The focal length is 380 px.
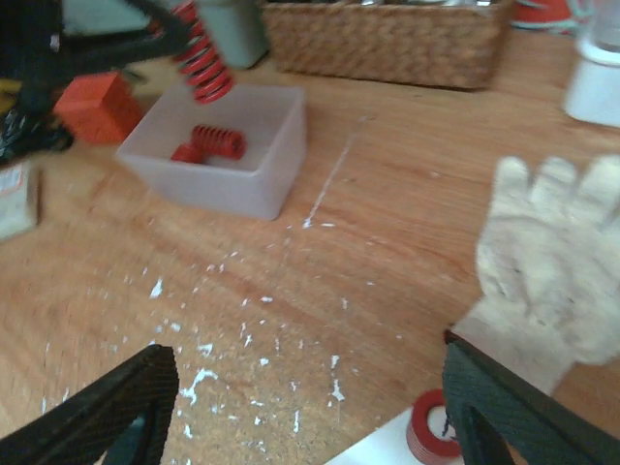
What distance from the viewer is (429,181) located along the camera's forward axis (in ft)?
1.129

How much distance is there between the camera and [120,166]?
432mm

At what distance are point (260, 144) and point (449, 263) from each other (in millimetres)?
229

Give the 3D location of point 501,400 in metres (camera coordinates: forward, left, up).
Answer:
(0.067, -0.035, -0.030)

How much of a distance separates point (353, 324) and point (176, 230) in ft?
0.632

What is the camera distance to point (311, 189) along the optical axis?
1.190 feet

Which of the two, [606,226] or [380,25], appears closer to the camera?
[606,226]

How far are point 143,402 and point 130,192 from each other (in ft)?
1.212

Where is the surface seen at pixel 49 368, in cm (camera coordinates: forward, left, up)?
(29.9, 20.6, -11.1)

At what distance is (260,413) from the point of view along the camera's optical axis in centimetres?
25.4

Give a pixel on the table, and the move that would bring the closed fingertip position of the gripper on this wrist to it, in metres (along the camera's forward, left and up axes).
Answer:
(290, 291), offset (0.208, 0.014, -0.016)

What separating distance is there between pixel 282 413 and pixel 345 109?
315 mm

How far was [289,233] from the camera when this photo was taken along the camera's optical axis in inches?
13.26

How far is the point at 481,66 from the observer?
366 mm

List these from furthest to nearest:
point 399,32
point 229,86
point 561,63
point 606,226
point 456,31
point 561,63, point 399,32, point 456,31, point 606,226, point 229,86

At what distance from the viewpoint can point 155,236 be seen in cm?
36.1

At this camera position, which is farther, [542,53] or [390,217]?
[542,53]

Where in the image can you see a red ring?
(423, 427)

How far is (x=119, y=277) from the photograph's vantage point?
34.0 centimetres
